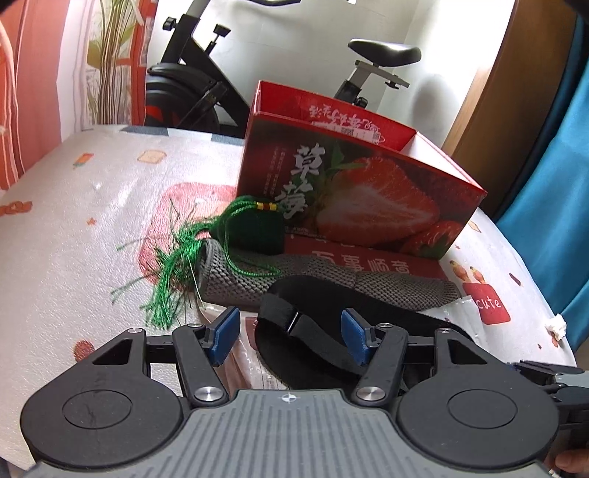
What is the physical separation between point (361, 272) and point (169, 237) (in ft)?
0.646

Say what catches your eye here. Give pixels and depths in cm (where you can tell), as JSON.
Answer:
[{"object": "grey mesh pouch", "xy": [297, 266]}, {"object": "patterned counter", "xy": [92, 206], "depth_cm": 26.0}, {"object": "green tassel charm", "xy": [254, 231], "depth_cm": 24.0}, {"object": "open red strawberry box", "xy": [353, 195], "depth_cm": 28.7}]

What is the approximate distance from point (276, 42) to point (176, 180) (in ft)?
3.070

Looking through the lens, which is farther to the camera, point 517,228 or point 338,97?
point 338,97

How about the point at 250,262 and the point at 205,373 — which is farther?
the point at 250,262

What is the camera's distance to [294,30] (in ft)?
2.833

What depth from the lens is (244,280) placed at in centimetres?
21.1

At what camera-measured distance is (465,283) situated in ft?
1.159

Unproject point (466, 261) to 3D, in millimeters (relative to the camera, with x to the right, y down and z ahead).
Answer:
(302, 24, 402)

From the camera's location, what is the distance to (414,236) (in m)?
0.335

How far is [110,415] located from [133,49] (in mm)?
760

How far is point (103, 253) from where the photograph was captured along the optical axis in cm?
22.1

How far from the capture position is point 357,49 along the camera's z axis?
712 millimetres

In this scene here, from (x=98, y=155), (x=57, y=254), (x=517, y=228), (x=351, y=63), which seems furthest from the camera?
(x=351, y=63)

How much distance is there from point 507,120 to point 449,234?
0.584 meters

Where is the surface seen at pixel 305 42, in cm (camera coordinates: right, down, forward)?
(6.2, -84.8, 90.2)

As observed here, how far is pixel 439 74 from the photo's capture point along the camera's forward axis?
694mm

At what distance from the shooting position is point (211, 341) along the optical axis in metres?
0.095
